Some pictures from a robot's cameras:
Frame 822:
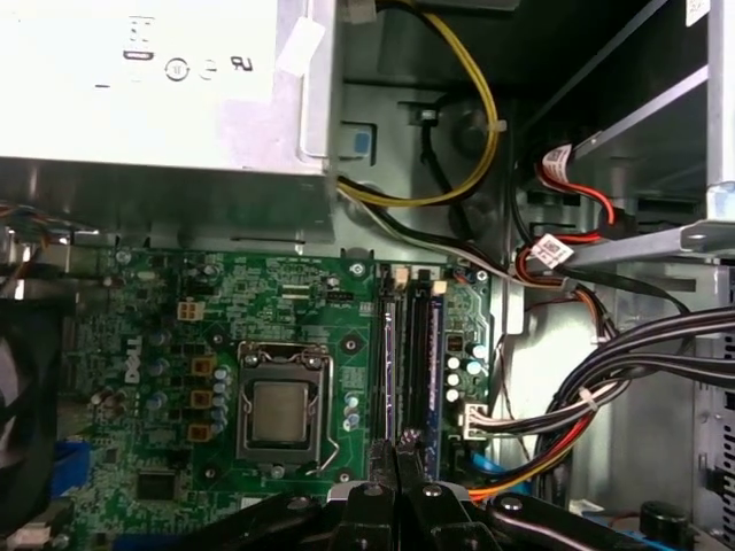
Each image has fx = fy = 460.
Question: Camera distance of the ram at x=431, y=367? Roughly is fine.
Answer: 25 cm

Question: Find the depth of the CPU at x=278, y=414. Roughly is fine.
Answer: 25 cm

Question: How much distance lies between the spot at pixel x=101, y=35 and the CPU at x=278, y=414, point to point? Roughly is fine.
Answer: 19 cm

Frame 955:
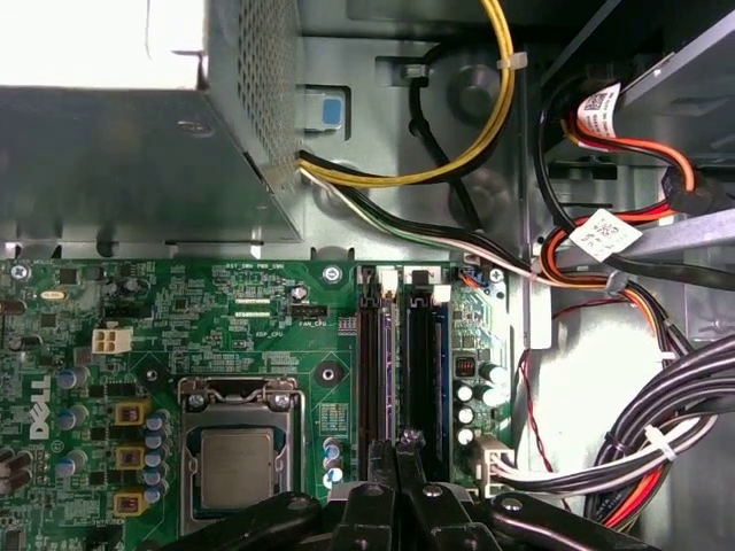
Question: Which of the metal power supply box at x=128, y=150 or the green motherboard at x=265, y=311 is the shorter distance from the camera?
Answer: the metal power supply box

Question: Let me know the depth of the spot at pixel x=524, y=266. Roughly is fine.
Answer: 19 cm

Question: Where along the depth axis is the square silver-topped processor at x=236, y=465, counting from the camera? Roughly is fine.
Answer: 19 cm

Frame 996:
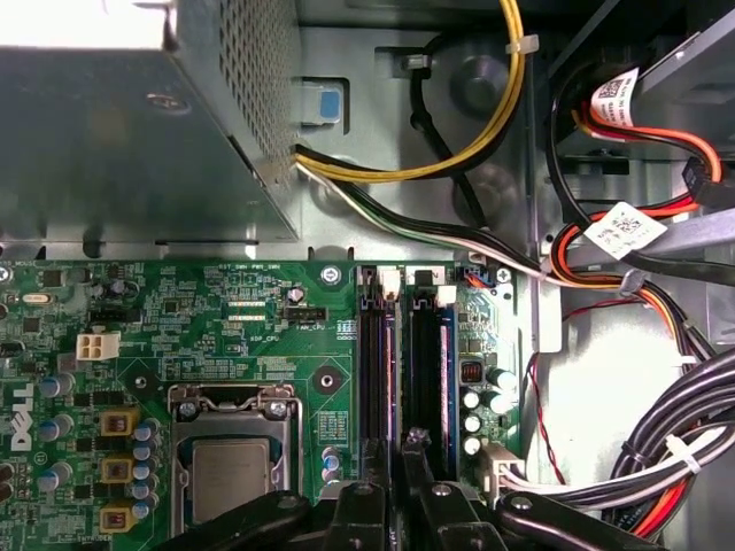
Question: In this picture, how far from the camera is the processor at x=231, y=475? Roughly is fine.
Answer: 18 cm

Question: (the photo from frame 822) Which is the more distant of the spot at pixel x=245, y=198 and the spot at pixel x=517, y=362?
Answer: the spot at pixel x=517, y=362

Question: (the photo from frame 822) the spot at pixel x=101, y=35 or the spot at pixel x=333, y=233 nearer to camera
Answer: the spot at pixel x=101, y=35

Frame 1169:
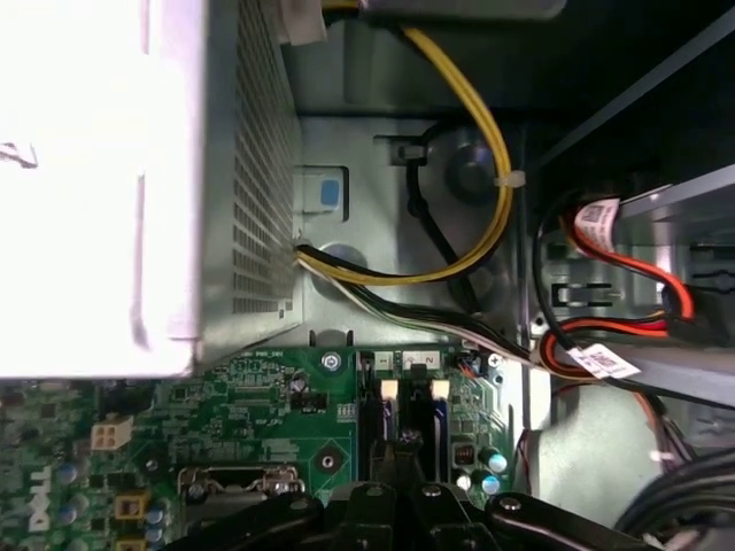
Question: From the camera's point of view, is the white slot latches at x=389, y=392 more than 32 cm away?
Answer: no

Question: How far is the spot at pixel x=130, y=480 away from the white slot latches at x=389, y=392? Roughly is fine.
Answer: 12 cm

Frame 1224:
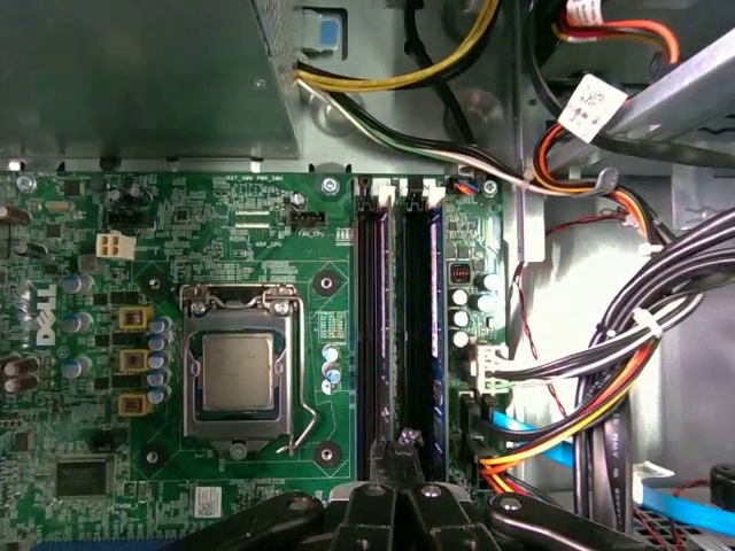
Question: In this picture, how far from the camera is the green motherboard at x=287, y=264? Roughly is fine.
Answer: 20 cm

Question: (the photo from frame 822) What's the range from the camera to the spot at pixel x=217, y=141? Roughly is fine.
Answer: 12 cm

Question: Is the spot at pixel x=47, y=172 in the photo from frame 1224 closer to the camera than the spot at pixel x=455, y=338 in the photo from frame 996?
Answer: no

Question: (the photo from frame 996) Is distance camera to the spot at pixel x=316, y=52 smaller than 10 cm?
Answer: no

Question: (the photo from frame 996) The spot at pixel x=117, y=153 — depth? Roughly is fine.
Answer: 8 cm

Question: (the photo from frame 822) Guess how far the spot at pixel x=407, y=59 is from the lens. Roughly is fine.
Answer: 25 cm

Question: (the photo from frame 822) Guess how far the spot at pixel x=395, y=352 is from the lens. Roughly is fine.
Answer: 26 cm

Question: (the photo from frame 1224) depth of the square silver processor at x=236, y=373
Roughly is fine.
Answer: 19 cm

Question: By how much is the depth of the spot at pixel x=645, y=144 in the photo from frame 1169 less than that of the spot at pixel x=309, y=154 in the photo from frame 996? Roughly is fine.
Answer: 4 cm

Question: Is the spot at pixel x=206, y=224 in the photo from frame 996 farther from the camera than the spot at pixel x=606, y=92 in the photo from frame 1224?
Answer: yes

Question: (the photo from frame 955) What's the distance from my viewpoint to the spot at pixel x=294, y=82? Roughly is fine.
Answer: 17 cm

